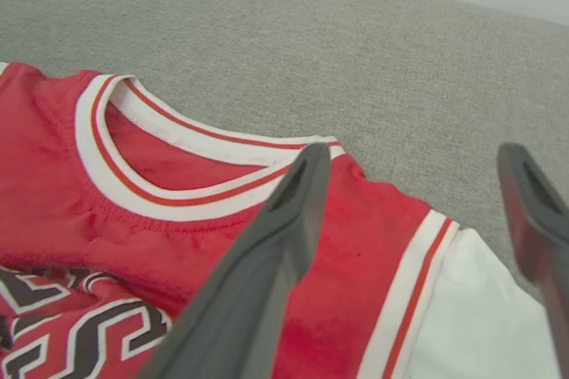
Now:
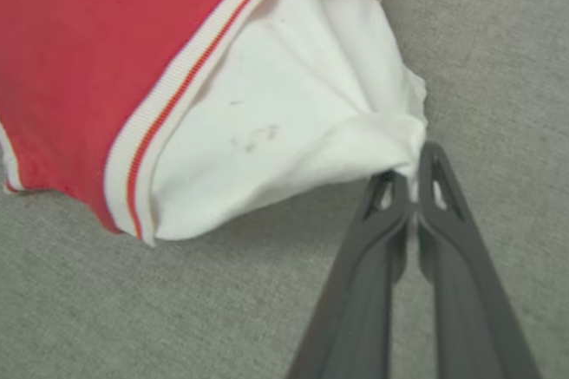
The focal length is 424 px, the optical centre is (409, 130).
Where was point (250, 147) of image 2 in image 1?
hidden
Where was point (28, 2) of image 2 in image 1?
out of view
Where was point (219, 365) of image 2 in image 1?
out of view
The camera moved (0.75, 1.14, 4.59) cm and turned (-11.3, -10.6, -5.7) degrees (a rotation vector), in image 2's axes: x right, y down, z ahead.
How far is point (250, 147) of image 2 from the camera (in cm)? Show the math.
Same point in image 1: hidden, so can't triangulate
Estimated depth: about 12.7 cm
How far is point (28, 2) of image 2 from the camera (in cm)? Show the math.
Same point in image 1: out of view, so can't triangulate
Estimated depth: about 20.7 cm
